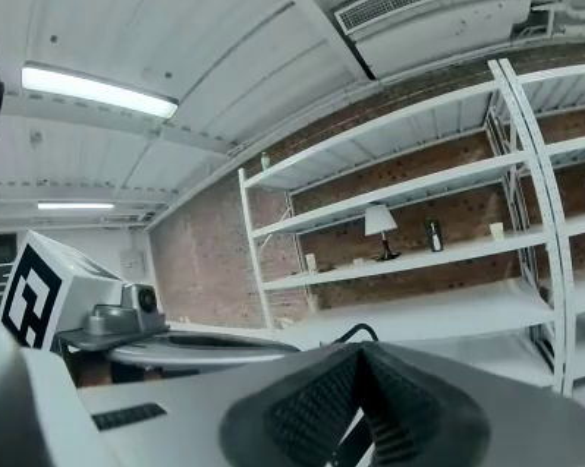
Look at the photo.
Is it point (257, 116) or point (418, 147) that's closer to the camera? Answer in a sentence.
It's point (418, 147).
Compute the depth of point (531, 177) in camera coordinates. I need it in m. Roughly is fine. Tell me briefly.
Approximately 1.0 m.
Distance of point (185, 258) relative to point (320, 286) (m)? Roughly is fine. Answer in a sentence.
I'd say 2.8 m.
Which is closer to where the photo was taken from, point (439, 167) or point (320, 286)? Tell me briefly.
Point (439, 167).
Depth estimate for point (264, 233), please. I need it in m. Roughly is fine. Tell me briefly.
About 1.7 m from the camera.
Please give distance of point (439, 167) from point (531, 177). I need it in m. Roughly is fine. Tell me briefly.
Estimated: 0.7 m.
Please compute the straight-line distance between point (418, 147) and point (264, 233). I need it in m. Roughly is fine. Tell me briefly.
Roughly 1.4 m.
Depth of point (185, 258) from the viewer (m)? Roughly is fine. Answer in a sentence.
It's about 3.9 m away.
